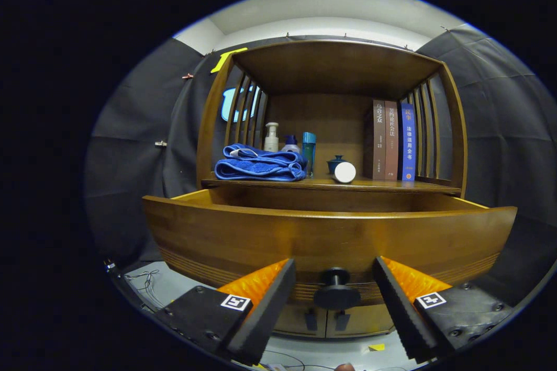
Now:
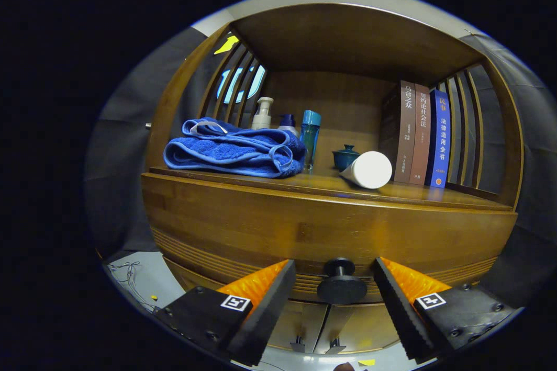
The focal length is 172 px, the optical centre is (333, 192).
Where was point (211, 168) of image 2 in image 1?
[252, 178]
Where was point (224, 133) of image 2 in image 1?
[255, 155]
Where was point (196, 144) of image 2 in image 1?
[239, 163]
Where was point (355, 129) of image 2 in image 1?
[344, 141]
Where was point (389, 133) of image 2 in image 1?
[369, 142]
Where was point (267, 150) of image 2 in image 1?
[286, 166]
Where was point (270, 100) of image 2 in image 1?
[276, 125]
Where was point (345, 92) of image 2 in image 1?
[333, 111]
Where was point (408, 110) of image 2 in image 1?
[379, 124]
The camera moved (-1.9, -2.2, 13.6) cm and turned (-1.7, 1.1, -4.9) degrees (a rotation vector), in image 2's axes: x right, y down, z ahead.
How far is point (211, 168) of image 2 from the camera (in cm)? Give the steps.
Same point in image 1: (252, 178)
Lens distortion: too large to triangulate
Depth ~ 14.9 cm
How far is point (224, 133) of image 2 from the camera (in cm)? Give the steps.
Same point in image 1: (255, 155)
Lens distortion: too large to triangulate
Depth ~ 16.5 cm
